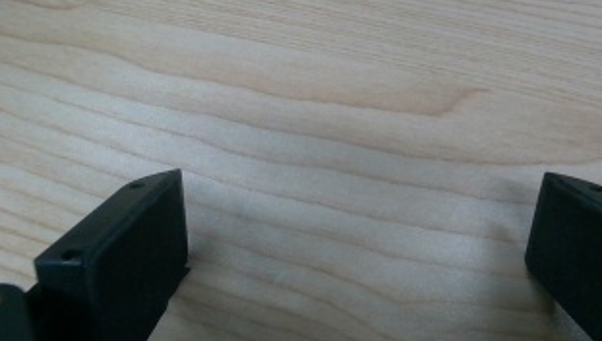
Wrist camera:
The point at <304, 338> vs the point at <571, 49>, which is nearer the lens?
point at <304, 338>
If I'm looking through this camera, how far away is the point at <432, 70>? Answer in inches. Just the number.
5.0
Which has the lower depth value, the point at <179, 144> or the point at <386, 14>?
point at <179, 144>
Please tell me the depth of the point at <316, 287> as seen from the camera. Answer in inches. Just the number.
3.8
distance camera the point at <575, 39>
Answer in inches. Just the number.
5.1
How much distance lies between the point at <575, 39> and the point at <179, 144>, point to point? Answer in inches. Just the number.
5.0
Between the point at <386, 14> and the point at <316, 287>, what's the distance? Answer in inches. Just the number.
3.6
